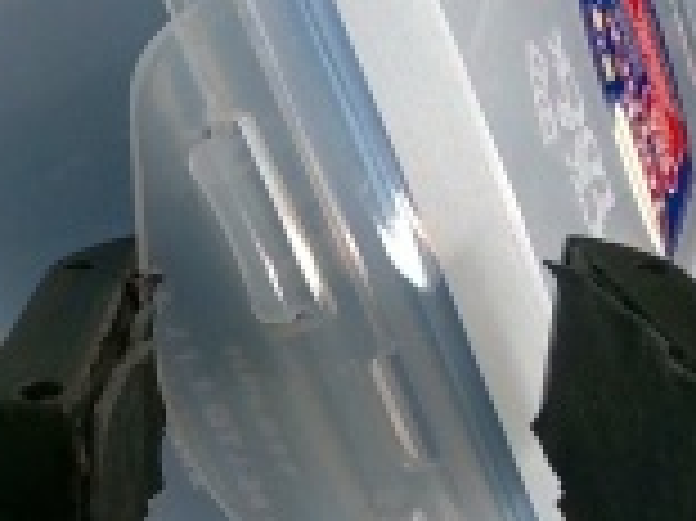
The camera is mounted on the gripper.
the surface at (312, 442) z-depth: 0.09 metres.
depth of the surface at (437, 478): 0.09 metres.
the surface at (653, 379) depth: 0.08 metres.
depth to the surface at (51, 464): 0.07 metres.
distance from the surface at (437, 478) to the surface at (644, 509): 0.02 metres.
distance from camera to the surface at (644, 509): 0.08 metres.
